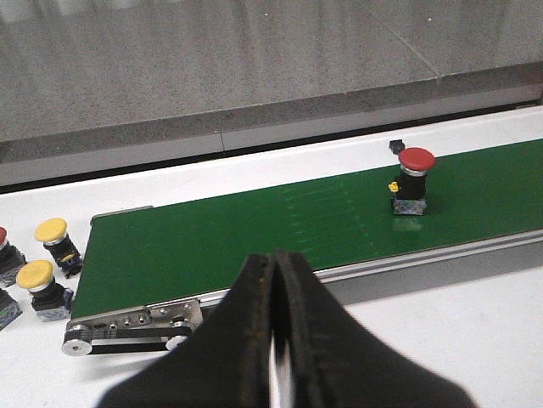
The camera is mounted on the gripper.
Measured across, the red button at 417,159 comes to 4 cm.
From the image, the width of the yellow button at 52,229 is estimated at 4 cm.
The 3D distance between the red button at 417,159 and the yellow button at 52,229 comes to 44 cm.
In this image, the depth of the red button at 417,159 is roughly 46 cm.
